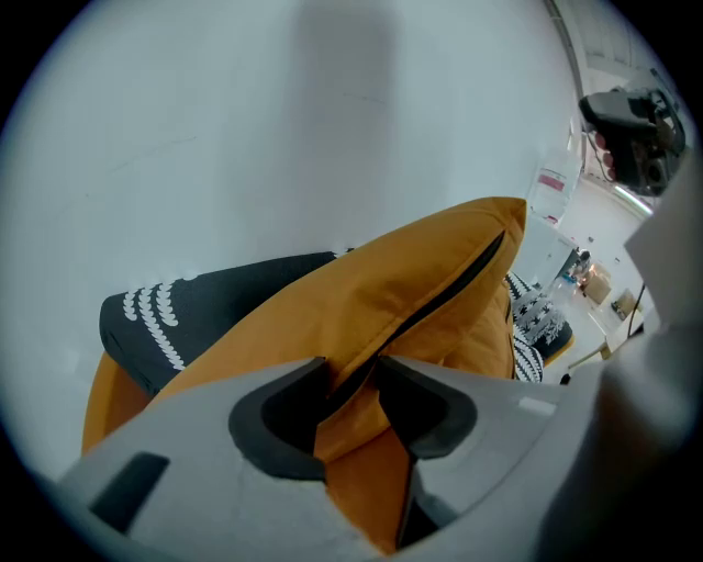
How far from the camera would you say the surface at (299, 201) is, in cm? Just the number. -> 34.2
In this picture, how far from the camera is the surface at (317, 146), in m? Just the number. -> 0.285
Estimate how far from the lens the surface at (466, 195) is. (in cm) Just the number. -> 52.1
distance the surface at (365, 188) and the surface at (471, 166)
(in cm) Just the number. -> 43.5
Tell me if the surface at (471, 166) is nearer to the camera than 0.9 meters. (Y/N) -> Y
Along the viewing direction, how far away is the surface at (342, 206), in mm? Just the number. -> 390
